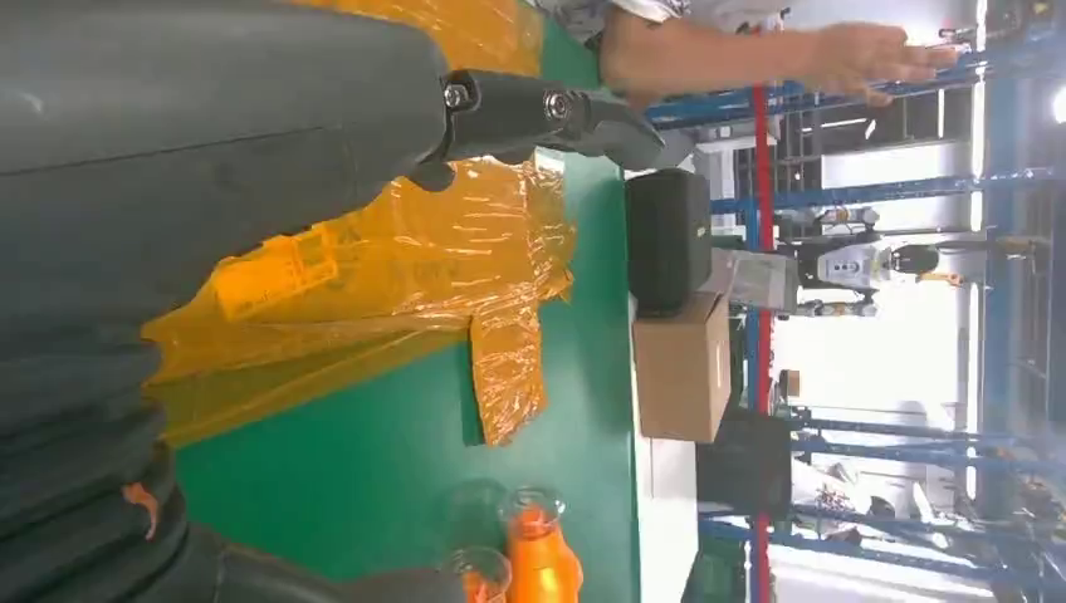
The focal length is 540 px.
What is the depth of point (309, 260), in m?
0.30
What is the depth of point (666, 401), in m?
0.88
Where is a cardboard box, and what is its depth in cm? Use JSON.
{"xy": [683, 342], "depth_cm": 85.1}
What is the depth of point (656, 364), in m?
0.87
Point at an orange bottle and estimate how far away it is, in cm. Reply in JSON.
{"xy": [546, 565], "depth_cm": 47.3}
